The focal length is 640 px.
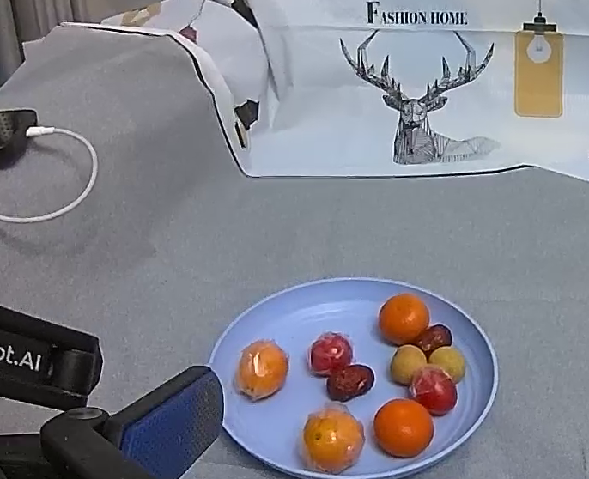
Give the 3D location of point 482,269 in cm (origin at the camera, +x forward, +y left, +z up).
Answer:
(54.5, -16.3, -2.7)

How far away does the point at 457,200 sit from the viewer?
0.64 m

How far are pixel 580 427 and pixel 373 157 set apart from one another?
0.43 metres

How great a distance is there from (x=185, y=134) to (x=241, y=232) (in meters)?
0.12

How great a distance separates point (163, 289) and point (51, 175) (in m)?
0.13

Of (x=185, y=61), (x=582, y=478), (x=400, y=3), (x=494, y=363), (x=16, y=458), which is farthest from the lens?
(x=400, y=3)

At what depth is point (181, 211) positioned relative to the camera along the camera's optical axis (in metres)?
0.61

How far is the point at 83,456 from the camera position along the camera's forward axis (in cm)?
8.2

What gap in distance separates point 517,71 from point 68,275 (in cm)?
56.9

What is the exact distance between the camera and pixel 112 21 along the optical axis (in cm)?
82.9

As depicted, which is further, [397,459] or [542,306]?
[542,306]

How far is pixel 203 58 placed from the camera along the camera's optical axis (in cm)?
68.1

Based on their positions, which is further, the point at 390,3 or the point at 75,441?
the point at 390,3

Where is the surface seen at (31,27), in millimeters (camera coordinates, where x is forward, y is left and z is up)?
(975, 455, 342)

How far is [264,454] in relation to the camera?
15.56 inches

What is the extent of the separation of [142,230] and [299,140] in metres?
0.28

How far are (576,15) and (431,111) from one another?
21.6 cm

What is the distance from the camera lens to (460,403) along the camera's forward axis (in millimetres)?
405

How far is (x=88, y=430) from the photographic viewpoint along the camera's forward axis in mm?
90

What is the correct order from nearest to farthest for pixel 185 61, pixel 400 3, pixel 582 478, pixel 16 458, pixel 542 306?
pixel 16 458 < pixel 582 478 < pixel 542 306 < pixel 185 61 < pixel 400 3

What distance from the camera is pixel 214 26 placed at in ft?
2.41

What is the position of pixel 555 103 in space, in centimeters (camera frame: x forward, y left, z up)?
(72.9, -31.4, 16.8)

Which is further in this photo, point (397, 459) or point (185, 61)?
point (185, 61)
